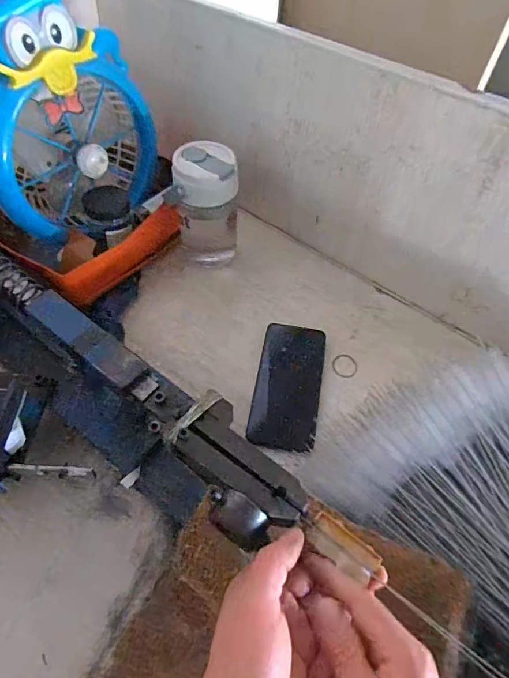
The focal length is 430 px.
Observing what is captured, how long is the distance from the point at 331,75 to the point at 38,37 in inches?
12.04

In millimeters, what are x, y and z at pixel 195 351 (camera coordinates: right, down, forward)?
(-77, 17, 570)

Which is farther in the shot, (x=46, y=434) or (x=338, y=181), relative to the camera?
(x=338, y=181)

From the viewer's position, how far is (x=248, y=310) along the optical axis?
1.994 ft

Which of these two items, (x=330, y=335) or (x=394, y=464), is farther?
(x=330, y=335)

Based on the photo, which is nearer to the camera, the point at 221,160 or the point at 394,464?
the point at 394,464

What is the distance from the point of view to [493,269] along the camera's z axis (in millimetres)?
503

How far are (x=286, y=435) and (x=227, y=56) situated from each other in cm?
47.3

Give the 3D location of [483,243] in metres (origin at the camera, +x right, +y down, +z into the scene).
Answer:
(0.258, -0.108, 0.490)

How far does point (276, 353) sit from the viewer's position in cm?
54.3

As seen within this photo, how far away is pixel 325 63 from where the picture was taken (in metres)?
0.47

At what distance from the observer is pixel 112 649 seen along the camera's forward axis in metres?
0.38

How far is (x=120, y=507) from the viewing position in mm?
449

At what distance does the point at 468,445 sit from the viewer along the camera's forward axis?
15.97 inches

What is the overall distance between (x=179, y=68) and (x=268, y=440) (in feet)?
1.70

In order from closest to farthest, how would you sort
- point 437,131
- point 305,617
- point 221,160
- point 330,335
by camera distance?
point 305,617, point 437,131, point 221,160, point 330,335

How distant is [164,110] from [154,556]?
0.63 m

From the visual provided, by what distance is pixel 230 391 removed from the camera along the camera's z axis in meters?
0.54

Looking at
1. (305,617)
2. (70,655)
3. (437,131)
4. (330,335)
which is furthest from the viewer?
(330,335)

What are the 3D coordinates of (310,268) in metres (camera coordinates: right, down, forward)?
(0.084, -0.106, 0.649)

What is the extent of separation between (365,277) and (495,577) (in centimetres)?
39.0

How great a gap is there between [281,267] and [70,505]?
0.41 m

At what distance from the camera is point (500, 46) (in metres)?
0.94
